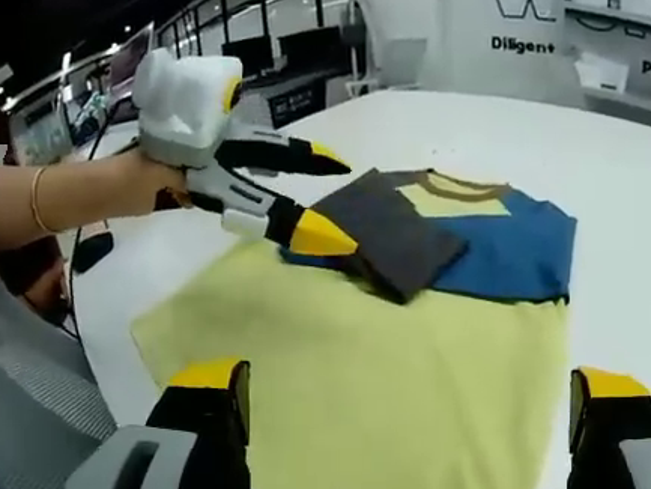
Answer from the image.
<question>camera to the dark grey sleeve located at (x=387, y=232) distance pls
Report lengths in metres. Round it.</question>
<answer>It's roughly 0.34 m from the lens.</answer>
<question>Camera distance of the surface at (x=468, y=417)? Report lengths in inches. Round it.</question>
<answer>That's 7 in.</answer>
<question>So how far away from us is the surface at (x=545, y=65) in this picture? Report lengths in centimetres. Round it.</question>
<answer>Its depth is about 174 cm.</answer>
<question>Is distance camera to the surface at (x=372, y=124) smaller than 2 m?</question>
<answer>Yes</answer>
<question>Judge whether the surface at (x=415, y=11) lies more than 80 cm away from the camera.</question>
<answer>Yes</answer>
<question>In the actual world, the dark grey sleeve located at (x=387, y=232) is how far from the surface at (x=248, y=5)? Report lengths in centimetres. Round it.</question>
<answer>Approximately 483 cm.</answer>
